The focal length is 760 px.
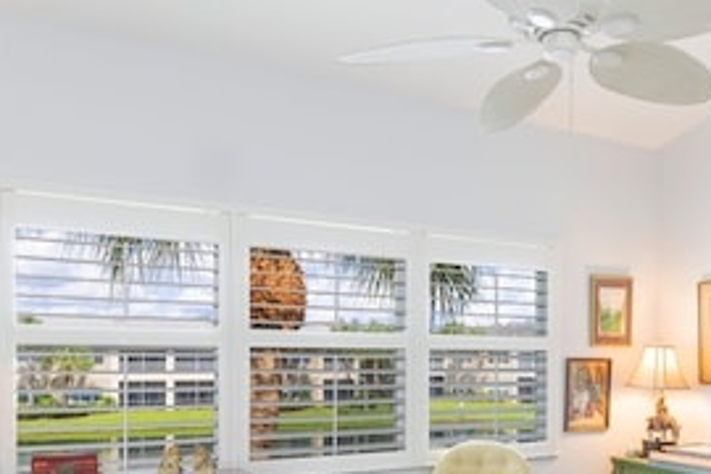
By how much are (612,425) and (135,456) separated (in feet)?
9.29

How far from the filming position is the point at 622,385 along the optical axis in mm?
4626

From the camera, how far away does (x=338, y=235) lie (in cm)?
410

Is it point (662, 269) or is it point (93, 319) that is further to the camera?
point (662, 269)

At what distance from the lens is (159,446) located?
3592 mm

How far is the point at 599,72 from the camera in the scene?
6.94ft

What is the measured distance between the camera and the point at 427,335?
421 cm

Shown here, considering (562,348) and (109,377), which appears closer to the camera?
(109,377)

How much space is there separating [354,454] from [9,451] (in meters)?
1.57

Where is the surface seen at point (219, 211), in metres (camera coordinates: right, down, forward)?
(-0.62, -0.09, 3.83)

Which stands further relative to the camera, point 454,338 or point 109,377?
point 454,338

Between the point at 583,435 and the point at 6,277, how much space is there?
321 centimetres

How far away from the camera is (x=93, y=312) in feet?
11.8

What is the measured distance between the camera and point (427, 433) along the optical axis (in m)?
4.11

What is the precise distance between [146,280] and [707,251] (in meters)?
3.27

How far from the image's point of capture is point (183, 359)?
3.72m

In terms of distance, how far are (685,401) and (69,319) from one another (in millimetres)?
3572

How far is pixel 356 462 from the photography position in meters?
3.91

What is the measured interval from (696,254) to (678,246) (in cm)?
17

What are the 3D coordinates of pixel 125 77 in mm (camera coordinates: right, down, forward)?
(-994, -673, 3758)

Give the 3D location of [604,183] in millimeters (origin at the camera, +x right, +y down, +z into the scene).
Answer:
(1619, -340, 4812)
